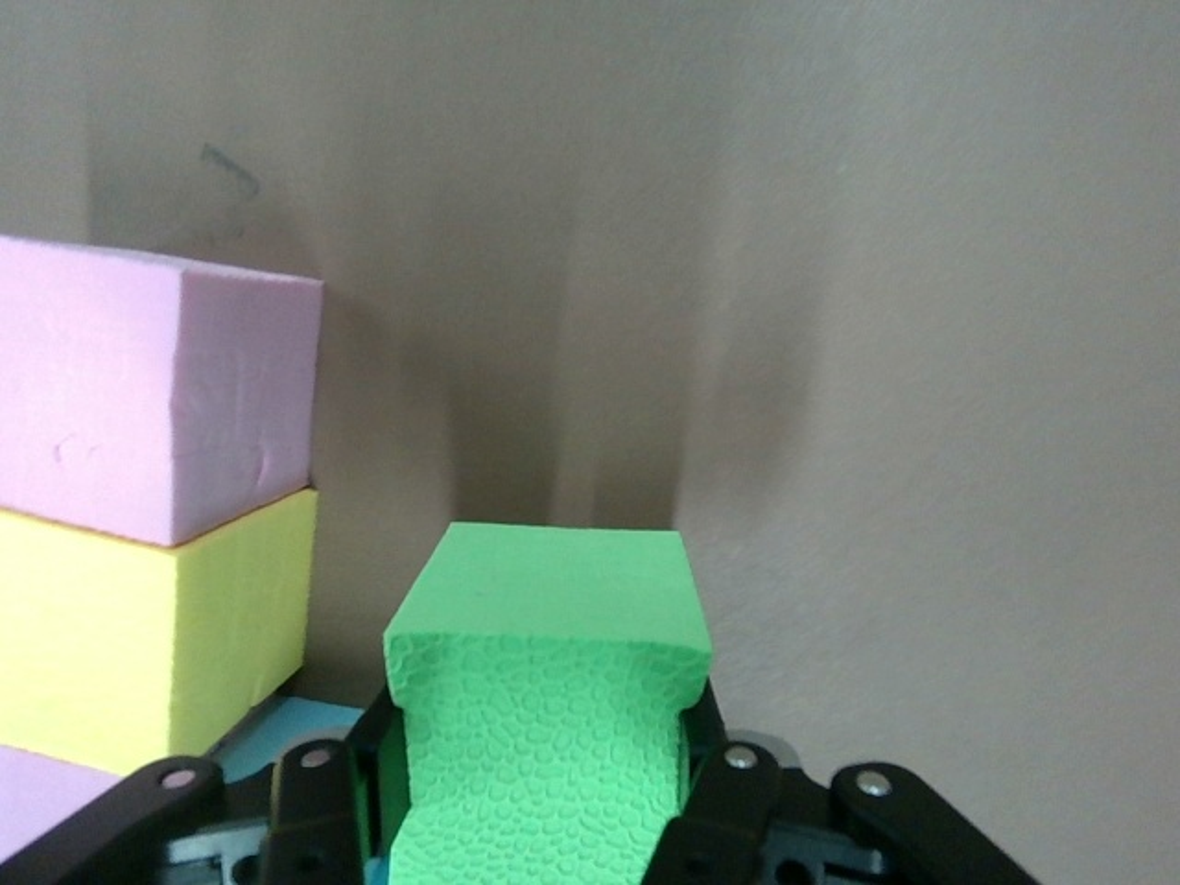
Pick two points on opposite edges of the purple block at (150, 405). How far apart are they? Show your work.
Physical span ≈ 6.3 cm
Opposite edges: (141, 539), (162, 256)
Span in pixels = √((162 − 141)² + (539 − 256)²) = 284 px
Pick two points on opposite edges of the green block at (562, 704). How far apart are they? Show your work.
Physical span ≈ 5.3 cm
Opposite edges: (399, 704), (690, 704)
Span in pixels = 690 − 399 = 291 px
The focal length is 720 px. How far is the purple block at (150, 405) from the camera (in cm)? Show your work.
Depth = focal length × physical span / span in pixels = 720 × 6.3 / 284 = 16.0 cm
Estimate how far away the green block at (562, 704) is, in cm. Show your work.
Depth = focal length × physical span / span in pixels = 720 × 5.3 / 291 = 13.1 cm
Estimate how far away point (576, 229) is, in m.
0.193
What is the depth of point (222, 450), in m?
0.173
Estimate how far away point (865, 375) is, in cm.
19.0
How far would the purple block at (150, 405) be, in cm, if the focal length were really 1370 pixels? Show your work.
Depth = focal length × physical span / span in pixels = 1370 × 6.3 / 284 = 30.4 cm
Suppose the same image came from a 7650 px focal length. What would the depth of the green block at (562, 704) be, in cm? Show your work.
Depth = focal length × physical span / span in pixels = 7650 × 5.3 / 291 = 139.3 cm
